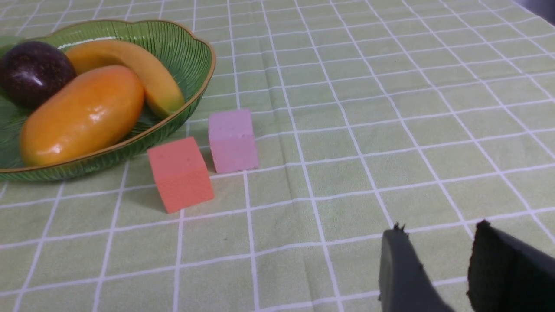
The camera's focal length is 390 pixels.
- What is the distance between the camera and the plate seen at x=173, y=43? Reply in plain English.
- Maybe 42.4 cm.
- Can you tell if the spot at pixel x=44, y=146 is closer to the camera than the spot at pixel x=428, y=82? Reply YES or NO.
- YES.
- Which is closest to the camera between the spot at pixel x=407, y=70 and the spot at pixel x=329, y=209? Reply in plain English.
- The closer one is the spot at pixel x=329, y=209.
- closer one? the spot at pixel x=316, y=284 / the spot at pixel x=67, y=138
Reply in plain English.
- The spot at pixel x=316, y=284.
- i need the depth for the spot at pixel x=132, y=274
Reply in plain English.
- About 25.0 cm.
- How distant is the plate seen at x=173, y=43 from the spot at pixel x=44, y=146? Reply in plain English.
- Around 19.0 cm.
